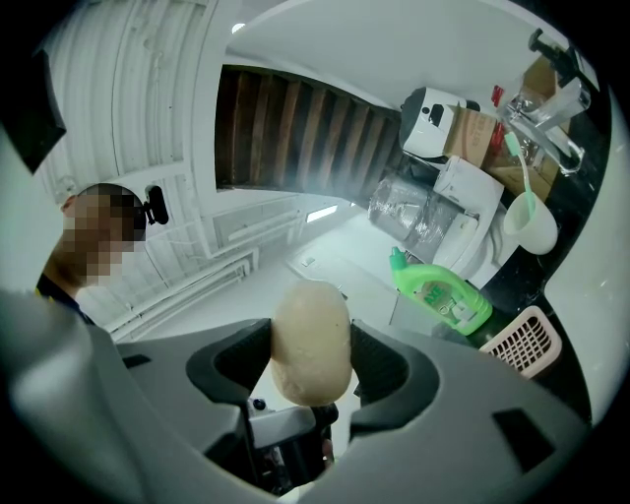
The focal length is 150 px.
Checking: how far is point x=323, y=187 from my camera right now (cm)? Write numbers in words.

one hundred eighty-seven centimetres

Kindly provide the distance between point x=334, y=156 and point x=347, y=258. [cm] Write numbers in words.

two hundred eight centimetres

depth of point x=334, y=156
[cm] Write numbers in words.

one hundred sixty-one centimetres

